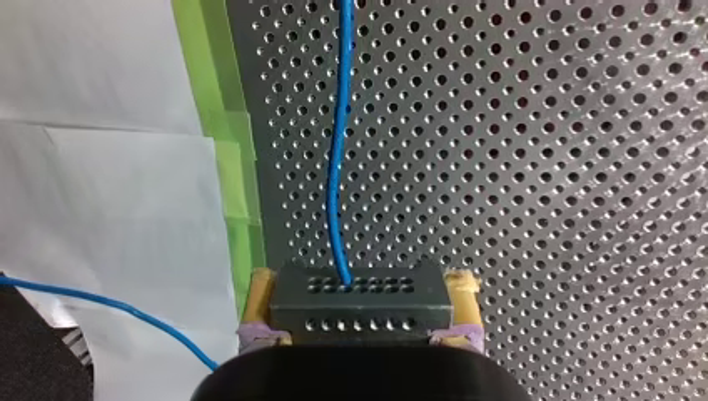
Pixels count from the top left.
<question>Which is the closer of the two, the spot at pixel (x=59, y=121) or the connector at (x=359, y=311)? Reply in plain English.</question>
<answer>The nearer one is the connector at (x=359, y=311).</answer>
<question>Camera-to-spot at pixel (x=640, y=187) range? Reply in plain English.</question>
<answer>That's 39.0cm.</answer>
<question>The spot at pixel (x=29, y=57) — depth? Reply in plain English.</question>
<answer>Close to 49.8cm.</answer>
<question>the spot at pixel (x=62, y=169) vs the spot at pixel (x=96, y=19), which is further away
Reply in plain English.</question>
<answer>The more distant is the spot at pixel (x=62, y=169).</answer>
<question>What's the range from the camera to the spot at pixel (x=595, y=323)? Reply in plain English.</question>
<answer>44.3cm.</answer>
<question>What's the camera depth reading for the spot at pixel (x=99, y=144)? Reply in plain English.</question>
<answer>It's 51.4cm away.</answer>
